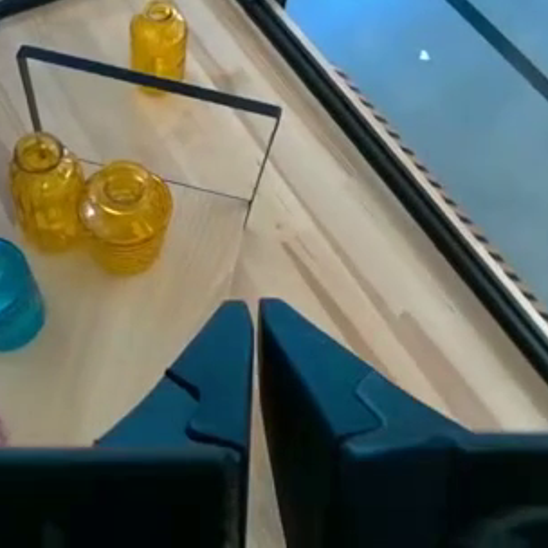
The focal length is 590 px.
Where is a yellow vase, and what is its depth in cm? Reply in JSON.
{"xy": [47, 181], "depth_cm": 42.9}
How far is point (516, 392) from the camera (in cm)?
52.8
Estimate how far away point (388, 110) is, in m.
1.79
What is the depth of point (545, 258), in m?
1.59
